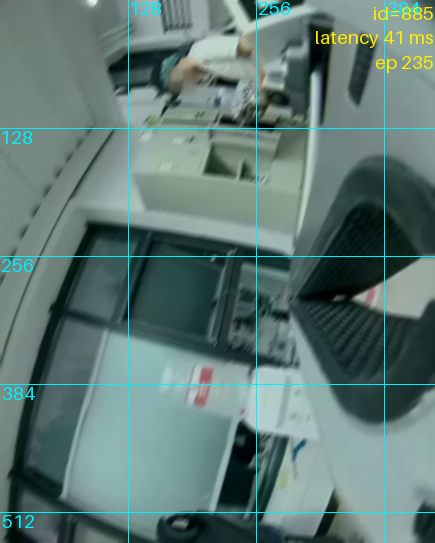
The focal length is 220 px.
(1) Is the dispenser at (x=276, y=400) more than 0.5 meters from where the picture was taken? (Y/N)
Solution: Y
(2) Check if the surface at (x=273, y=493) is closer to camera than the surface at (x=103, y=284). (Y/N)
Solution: Y
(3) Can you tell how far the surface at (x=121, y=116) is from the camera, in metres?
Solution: 2.4 meters
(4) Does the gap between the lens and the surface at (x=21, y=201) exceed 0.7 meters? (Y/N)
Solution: Y
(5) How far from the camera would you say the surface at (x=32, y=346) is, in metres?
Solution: 1.5 meters
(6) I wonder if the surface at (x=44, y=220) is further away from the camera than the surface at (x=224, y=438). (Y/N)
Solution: Y
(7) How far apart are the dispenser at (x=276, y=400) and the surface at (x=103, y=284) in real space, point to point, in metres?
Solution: 1.7 meters
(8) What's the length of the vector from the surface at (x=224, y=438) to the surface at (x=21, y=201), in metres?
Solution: 2.6 meters
